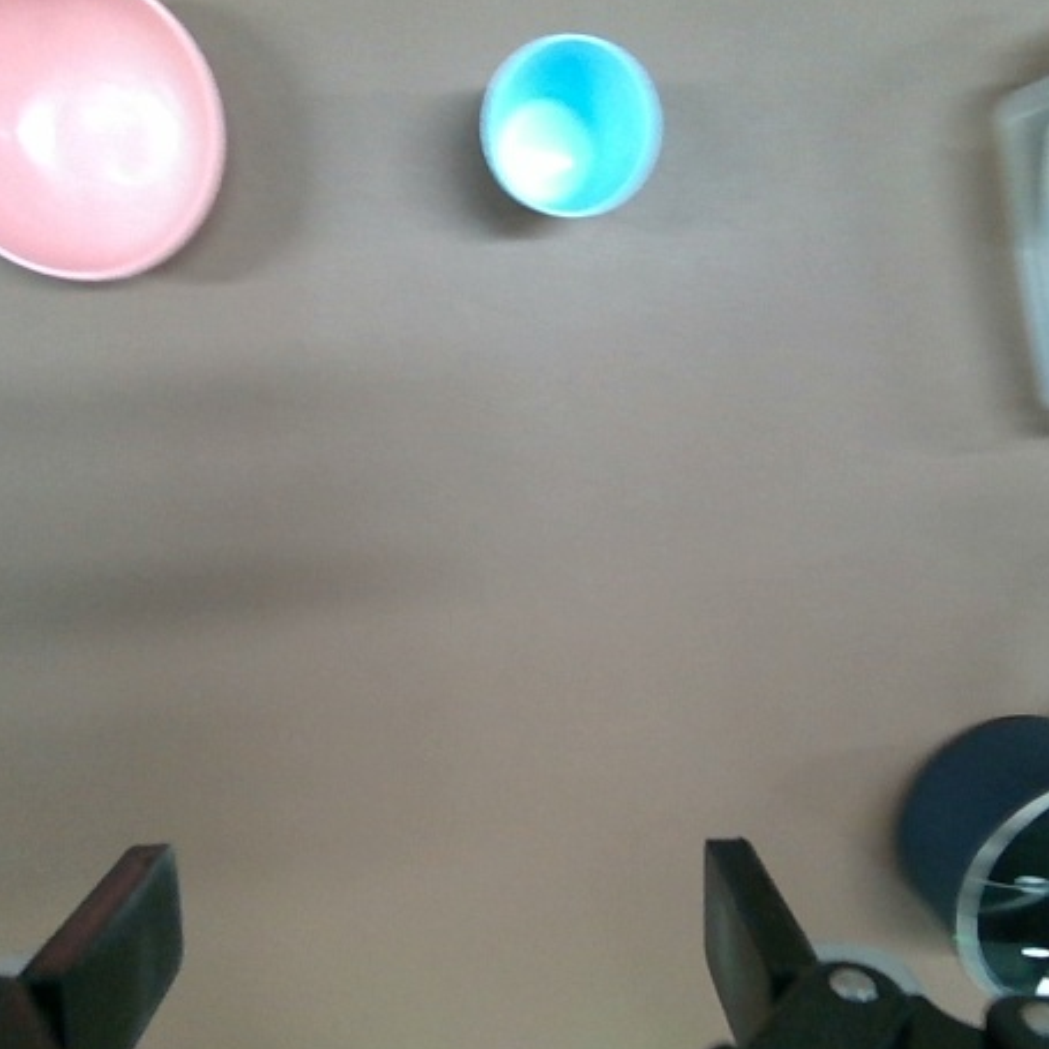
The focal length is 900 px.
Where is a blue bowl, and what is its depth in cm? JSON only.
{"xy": [572, 109], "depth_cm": 45.9}
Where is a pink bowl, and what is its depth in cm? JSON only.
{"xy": [65, 121], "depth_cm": 43.7}
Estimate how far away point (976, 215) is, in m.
0.503
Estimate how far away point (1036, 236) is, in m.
0.500
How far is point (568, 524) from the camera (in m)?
0.528
